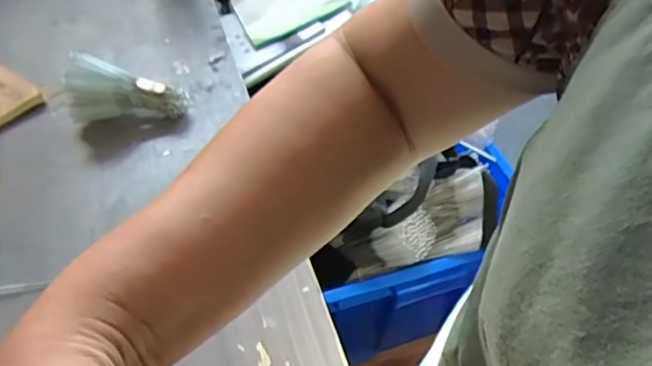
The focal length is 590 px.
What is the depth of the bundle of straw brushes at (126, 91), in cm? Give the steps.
Edges: (64, 73), (185, 113)
True size ≈ 15.8 cm
Size in the image = √((185 - 64)² + (113 - 73)²) = 127 px
Depth = focal length · true size / size in the image = 590 · 15.8 / 127 = 73.4 cm
